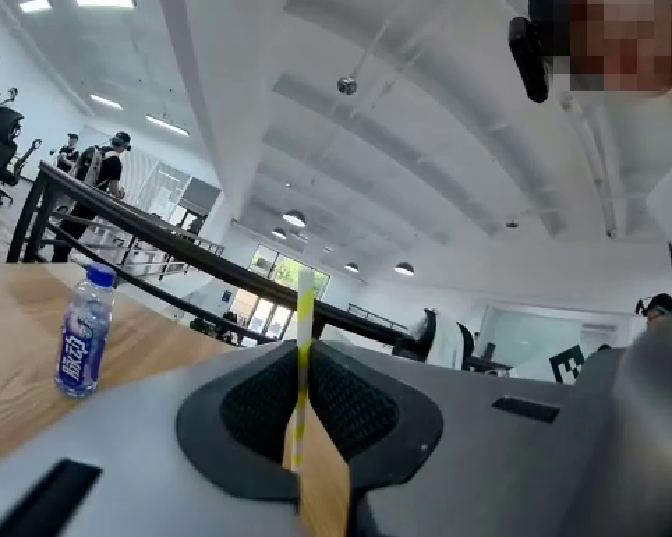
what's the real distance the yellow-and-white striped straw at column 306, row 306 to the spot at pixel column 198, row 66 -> 2.01 meters.
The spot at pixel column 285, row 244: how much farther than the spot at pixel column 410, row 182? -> 2.53 meters.
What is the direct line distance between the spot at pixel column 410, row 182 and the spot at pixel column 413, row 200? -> 0.62 meters.
